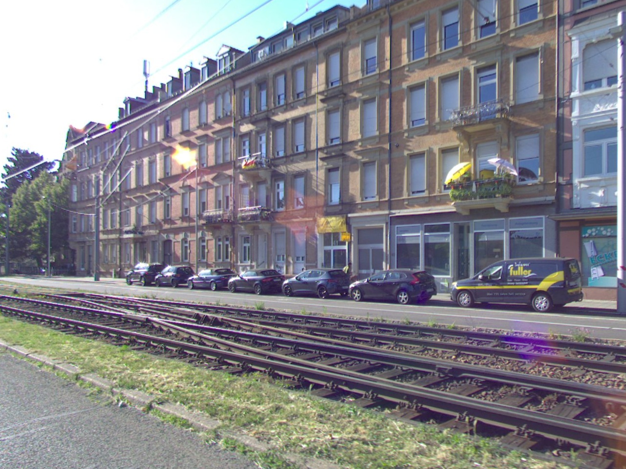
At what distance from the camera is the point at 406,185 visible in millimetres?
26279

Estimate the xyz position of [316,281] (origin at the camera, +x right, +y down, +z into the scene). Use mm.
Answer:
(192, 2301, 24548)

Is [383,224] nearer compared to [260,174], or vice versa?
[383,224]

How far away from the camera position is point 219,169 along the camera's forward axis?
39.7m

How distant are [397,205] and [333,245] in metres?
5.36

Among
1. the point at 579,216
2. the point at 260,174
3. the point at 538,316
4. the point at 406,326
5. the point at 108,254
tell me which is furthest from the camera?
the point at 108,254

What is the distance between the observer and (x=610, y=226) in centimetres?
1880

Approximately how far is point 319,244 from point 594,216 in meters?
16.3

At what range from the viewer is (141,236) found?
48.9m

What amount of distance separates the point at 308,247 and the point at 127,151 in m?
29.1

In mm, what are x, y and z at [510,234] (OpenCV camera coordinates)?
(9164, -39, 22015)

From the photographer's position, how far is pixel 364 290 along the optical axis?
21613 mm

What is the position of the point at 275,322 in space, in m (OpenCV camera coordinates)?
(-0.86, 2.01, 11.44)

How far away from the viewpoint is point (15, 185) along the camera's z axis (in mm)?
83176

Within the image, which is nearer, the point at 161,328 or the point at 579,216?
the point at 161,328

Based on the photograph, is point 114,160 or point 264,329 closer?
point 264,329

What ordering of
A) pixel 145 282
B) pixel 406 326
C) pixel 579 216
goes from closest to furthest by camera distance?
1. pixel 406 326
2. pixel 579 216
3. pixel 145 282

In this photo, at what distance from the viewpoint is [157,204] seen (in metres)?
46.9

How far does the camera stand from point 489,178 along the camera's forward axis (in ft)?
71.0

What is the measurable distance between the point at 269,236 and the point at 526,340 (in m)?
27.1

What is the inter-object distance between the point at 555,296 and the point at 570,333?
6.34 meters

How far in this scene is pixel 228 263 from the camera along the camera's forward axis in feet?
125

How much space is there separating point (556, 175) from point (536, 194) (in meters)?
1.16
